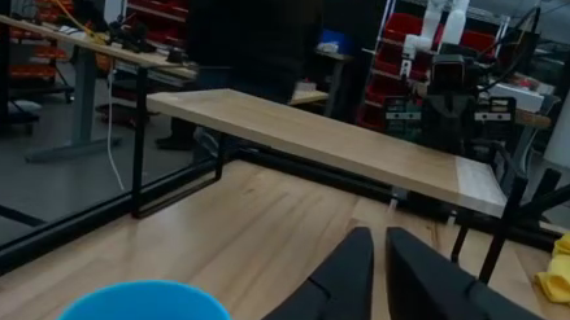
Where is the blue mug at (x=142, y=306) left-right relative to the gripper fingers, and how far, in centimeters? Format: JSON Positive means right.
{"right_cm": -13.1}
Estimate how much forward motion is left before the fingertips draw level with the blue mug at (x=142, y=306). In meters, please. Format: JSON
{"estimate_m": 0.108}
